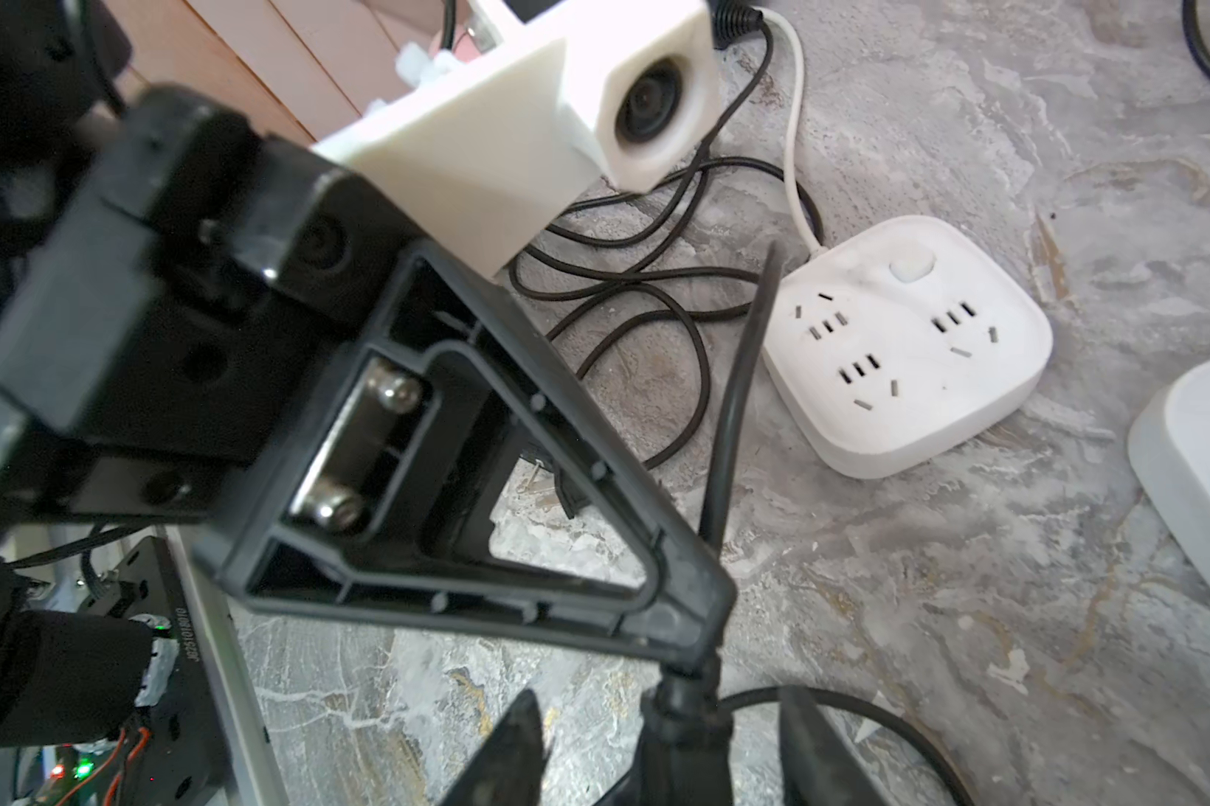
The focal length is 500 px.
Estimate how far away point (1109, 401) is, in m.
0.200
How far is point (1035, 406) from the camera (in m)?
0.209
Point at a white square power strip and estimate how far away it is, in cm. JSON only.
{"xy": [907, 345], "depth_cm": 20.5}
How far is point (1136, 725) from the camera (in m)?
0.160
